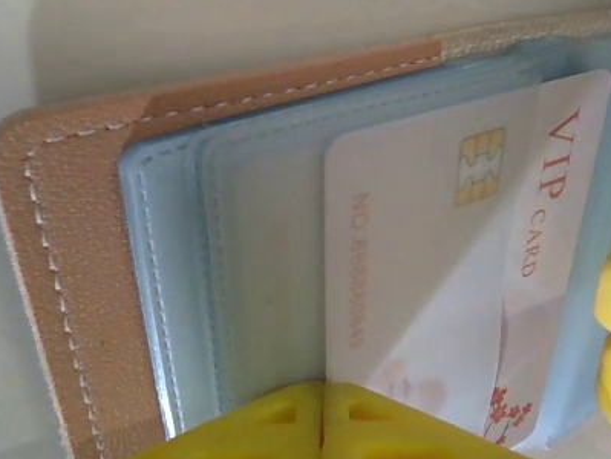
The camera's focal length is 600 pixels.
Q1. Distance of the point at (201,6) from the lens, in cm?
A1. 6.6 cm

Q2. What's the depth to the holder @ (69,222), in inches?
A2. 2.6 in

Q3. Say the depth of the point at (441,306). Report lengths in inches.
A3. 3.9 in

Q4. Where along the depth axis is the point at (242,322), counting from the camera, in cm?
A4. 8.0 cm

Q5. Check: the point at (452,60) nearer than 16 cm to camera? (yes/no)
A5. yes

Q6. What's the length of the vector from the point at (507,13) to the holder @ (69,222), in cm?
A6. 7.0 cm

